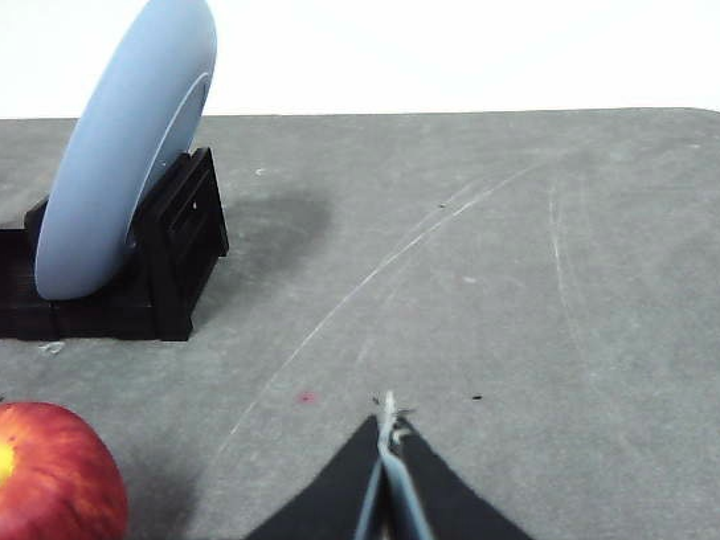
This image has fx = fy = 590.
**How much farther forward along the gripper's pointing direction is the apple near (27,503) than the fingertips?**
3.8 centimeters

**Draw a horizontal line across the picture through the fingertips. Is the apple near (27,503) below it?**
yes

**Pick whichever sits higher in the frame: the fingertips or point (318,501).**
the fingertips

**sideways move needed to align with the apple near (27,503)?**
left 11.3 centimeters

